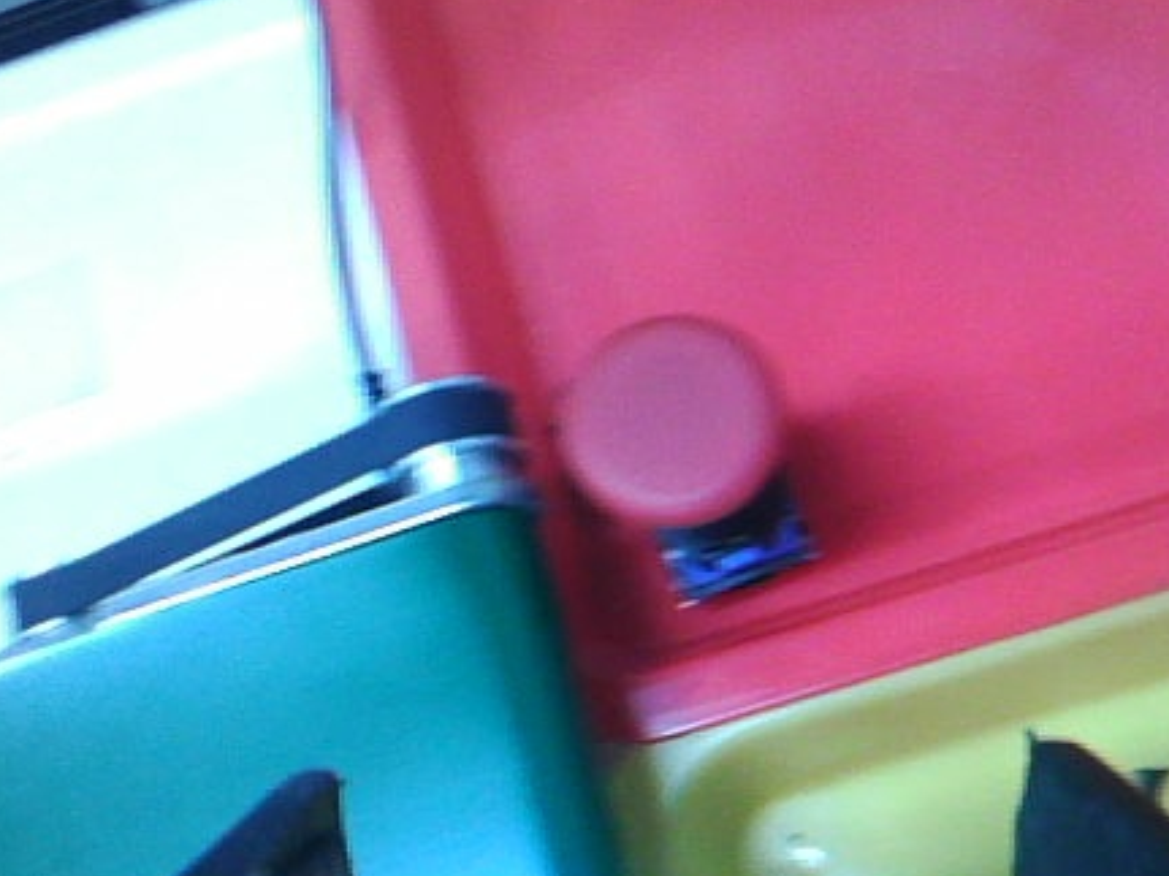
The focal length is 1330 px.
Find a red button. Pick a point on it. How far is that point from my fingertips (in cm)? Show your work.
Where the fingertips would meet: at (704, 861), depth: about 11.7 cm
Red button: at (668, 419), depth: about 22.5 cm
Ahead = object depth - fingertip depth = 22.5 - 11.7 = 10.8 cm
Right of the fingertips: about -0.3 cm
Down from the fingertips: about -4.5 cm
Straight-line distance = sqrt(ahead^2 + right^2 + down^2) = sqrt(10.8^2 + (-0.3)^2 + (-4.5)^2) = 11.7 cm
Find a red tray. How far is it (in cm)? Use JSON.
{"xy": [1116, 202], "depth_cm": 30.6}
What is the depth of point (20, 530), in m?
0.335
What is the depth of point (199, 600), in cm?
23.9
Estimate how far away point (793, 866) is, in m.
0.276
